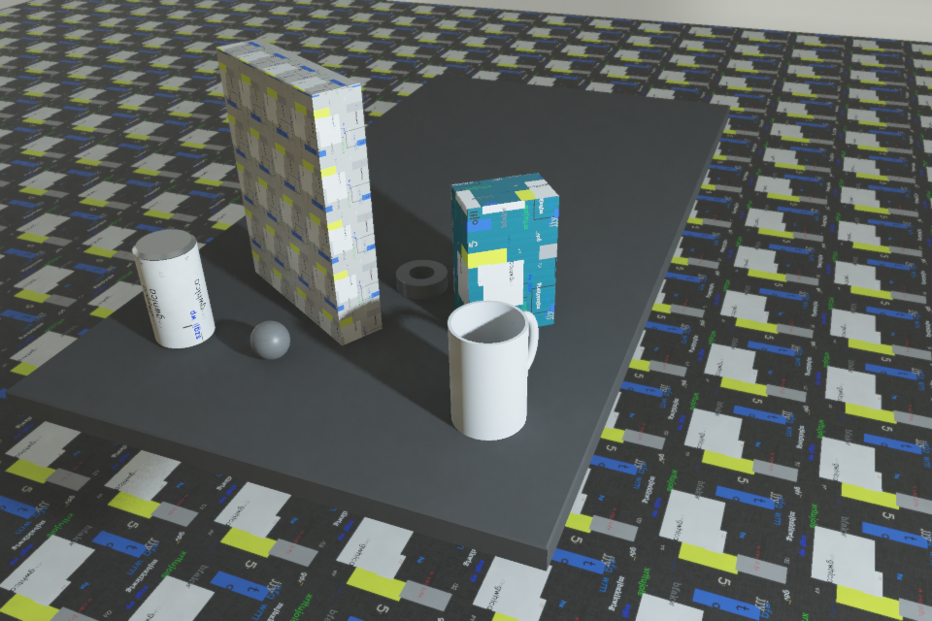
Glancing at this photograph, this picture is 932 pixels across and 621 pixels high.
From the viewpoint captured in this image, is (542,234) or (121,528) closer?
(542,234)

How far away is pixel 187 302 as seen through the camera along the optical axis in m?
0.926

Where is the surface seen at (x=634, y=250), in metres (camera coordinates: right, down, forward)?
(0.223, -0.079, 1.127)

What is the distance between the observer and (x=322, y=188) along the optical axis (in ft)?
2.793

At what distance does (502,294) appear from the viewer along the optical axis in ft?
3.089

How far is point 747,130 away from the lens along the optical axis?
3.502 metres

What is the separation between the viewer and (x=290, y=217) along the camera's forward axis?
0.943 m

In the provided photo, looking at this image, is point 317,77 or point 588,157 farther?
point 588,157

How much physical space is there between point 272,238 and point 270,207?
4.5 cm

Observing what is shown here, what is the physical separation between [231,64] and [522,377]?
469 millimetres

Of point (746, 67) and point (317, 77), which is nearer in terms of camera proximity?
point (317, 77)

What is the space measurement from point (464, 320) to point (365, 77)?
3.608 meters

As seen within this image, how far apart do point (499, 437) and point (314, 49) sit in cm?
420.7

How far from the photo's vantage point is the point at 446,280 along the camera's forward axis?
3.436 ft

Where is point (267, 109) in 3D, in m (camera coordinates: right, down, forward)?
(-0.208, -0.211, 0.890)

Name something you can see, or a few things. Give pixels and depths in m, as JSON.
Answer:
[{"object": "mug", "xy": [490, 368], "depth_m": 0.771}, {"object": "ball", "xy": [270, 340], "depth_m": 0.910}]

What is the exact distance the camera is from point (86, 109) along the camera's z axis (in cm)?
388.4

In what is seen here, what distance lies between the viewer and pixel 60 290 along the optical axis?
8.308ft
